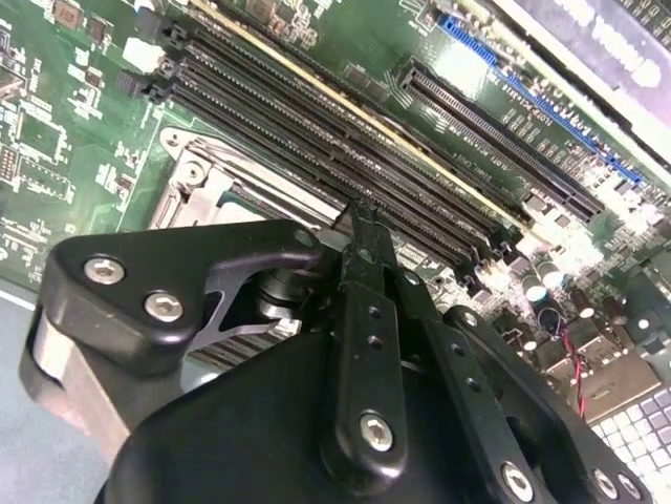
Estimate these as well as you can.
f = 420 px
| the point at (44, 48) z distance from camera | 0.142 meters |
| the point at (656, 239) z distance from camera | 0.168 meters |
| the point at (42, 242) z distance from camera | 0.191 meters |
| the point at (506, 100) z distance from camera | 0.141 meters |
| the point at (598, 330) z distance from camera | 0.182 meters |
